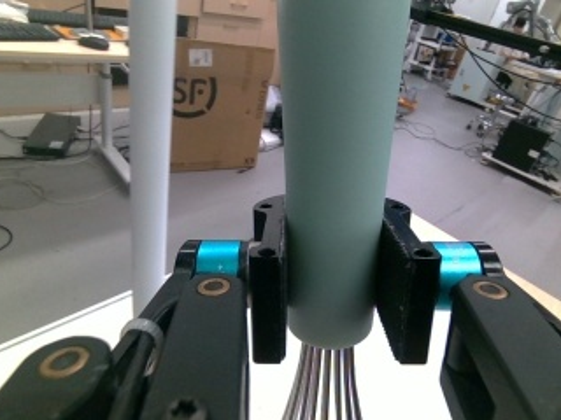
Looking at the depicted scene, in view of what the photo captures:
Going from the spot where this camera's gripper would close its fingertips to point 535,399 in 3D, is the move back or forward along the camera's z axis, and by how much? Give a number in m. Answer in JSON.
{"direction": "back", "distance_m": 0.067}

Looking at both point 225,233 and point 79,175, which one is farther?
point 79,175

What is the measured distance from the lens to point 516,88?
3.964 metres

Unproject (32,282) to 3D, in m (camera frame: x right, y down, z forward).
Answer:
(-0.795, 0.234, 1.236)

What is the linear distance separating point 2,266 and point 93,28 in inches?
39.22

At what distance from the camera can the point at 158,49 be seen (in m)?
0.162

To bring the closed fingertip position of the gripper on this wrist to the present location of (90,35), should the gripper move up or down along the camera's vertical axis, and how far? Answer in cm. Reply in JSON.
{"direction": "up", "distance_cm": 64.5}

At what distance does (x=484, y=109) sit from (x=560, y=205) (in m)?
2.260

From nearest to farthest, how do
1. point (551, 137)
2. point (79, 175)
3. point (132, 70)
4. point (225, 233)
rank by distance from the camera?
point (132, 70)
point (225, 233)
point (79, 175)
point (551, 137)

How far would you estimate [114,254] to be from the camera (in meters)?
1.419

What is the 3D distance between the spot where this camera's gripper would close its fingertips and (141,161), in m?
0.111

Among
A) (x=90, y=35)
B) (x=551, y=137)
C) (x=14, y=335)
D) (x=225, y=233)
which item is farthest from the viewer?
(x=551, y=137)

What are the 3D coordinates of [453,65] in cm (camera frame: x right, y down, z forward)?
(237.7, -199.0, 514.1)

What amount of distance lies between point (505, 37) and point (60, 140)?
2.023 m

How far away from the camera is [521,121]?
112.62 inches

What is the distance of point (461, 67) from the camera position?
480.8 cm

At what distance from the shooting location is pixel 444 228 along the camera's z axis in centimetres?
206.6

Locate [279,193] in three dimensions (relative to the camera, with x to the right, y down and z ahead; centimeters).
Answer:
(-0.3, -9.1, 208.6)

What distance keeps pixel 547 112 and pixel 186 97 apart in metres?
2.802

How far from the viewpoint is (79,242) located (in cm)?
143.6

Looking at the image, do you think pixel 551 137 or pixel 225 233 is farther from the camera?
pixel 551 137

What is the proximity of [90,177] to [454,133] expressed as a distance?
3.284m

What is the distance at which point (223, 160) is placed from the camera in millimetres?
2144

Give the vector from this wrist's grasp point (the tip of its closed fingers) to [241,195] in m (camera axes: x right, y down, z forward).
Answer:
(-0.215, -0.085, 1.872)

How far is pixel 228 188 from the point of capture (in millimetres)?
2015

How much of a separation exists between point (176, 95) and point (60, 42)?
0.532m

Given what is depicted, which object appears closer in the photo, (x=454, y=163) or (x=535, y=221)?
(x=535, y=221)
